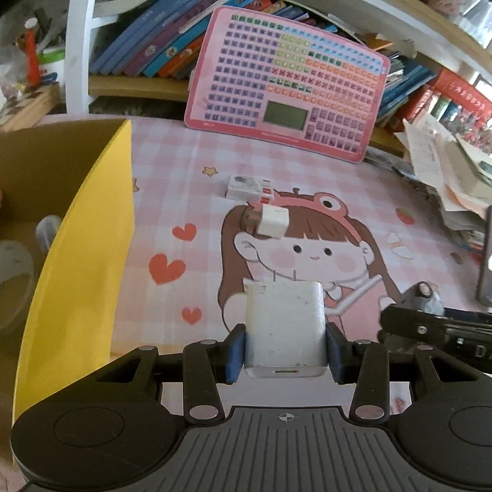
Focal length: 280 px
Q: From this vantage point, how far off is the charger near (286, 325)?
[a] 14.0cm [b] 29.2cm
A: [a]
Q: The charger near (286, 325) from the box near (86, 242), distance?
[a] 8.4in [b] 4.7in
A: [b]
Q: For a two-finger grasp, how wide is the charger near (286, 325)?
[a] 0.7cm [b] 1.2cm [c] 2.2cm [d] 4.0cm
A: [d]
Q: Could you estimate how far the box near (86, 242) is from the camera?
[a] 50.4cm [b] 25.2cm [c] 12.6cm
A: [c]
